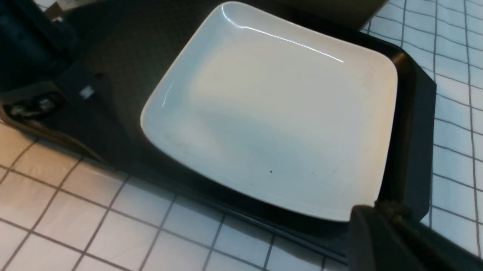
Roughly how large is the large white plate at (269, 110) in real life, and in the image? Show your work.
Actual size ≈ 25.8 cm
Edge pixels: (167, 71), (387, 151)
Size in pixels = √((387 − 167)² + (151 − 71)²) = 234 px
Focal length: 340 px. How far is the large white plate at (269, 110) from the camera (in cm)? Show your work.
Depth = focal length × actual size ÷ size in pixels = 340 × 25.8 ÷ 234 = 37.5 cm
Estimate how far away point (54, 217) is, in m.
0.30
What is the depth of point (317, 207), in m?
0.34
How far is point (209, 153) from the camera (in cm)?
35.5
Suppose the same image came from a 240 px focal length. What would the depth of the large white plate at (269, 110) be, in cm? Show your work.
Depth = focal length × actual size ÷ size in pixels = 240 × 25.8 ÷ 234 = 26.5 cm
